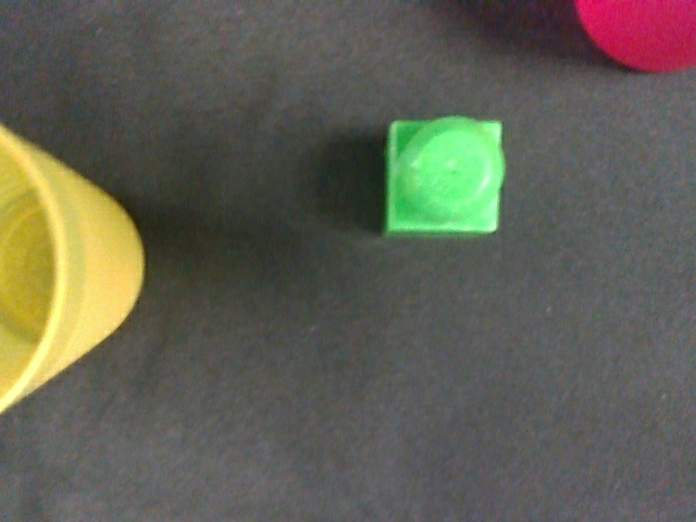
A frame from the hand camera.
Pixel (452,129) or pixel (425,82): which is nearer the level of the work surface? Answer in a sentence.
It's pixel (425,82).
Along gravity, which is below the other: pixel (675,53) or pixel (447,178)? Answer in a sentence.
Pixel (675,53) is lower.
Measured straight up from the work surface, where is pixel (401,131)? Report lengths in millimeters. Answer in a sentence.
It's 38 millimetres up.
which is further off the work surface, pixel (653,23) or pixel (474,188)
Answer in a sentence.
Pixel (474,188) is higher.
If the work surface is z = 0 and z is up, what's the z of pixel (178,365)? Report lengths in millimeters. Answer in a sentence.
Its height is 0 millimetres.
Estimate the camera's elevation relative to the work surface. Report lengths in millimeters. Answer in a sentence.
It's 225 millimetres up.
